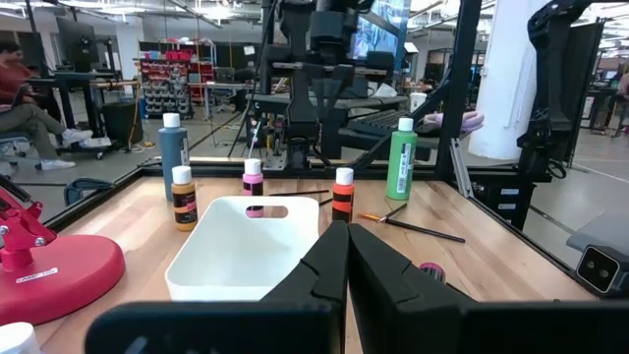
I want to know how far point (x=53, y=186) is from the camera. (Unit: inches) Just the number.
90.1
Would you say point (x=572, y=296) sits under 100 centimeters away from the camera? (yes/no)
Yes.
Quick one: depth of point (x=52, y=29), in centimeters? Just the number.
313.4
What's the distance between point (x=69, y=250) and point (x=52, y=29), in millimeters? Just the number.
3943
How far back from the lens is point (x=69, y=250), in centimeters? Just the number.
37.6
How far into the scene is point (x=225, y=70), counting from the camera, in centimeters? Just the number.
382.7
